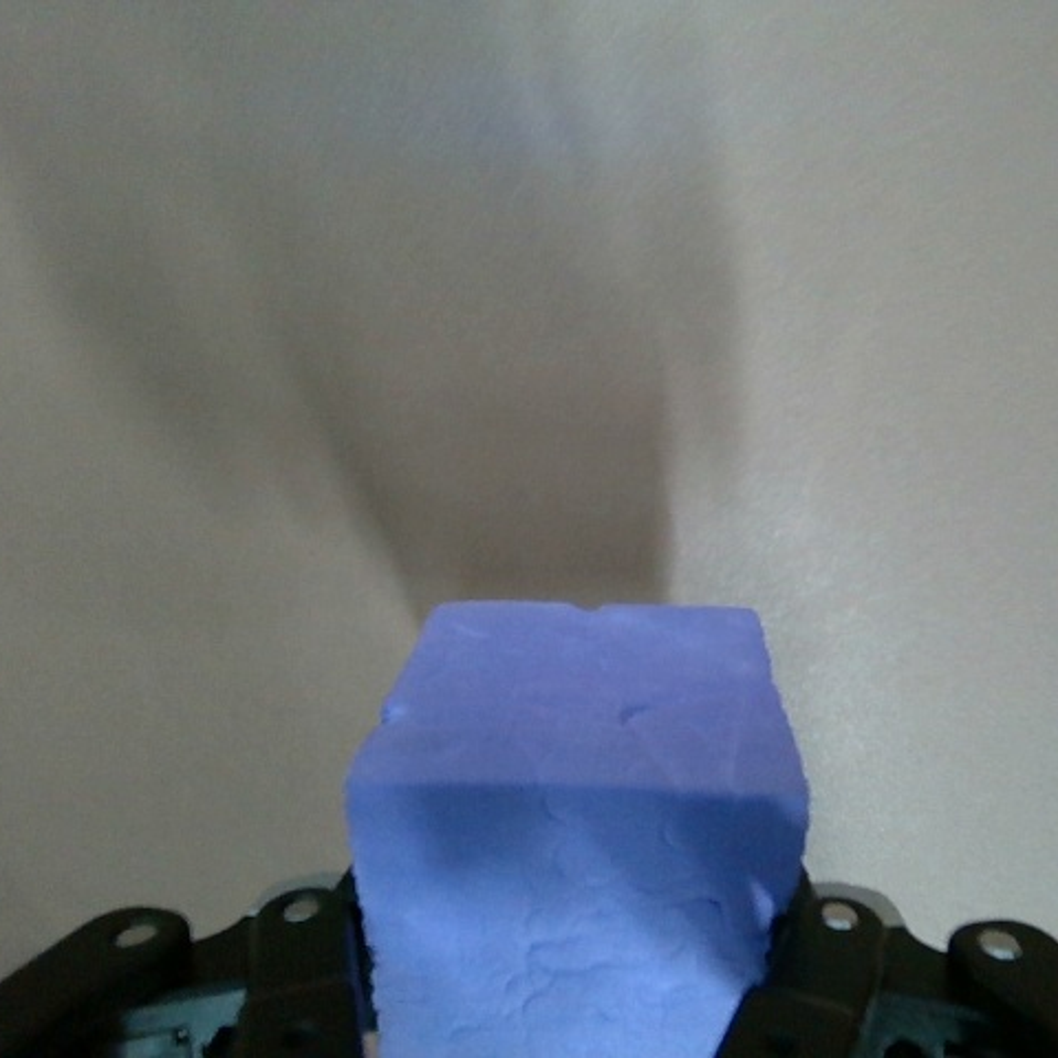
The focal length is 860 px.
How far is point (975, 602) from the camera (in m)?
0.221
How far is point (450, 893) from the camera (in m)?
0.112
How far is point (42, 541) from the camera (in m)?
0.205
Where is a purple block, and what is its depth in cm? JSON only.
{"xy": [580, 792], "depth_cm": 10.9}
